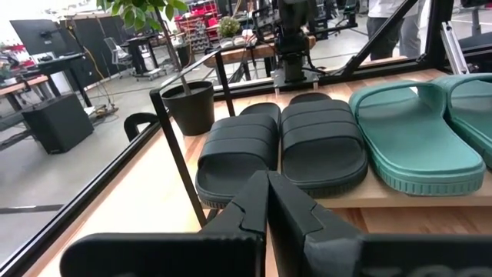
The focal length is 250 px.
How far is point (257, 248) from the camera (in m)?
0.04
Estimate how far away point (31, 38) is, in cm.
324.3
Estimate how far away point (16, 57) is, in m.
3.25
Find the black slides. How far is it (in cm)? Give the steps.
Position in the image: (308, 142)
Opposite edges: (282, 148), (362, 138)
Apparent span = sqrt((362 - 282)^2 + (148 - 138)^2) = 81 px
True span: about 8.7 cm
Depth = focal length * true span / apparent span = 250 * 8.7 / 81 = 26.9 cm
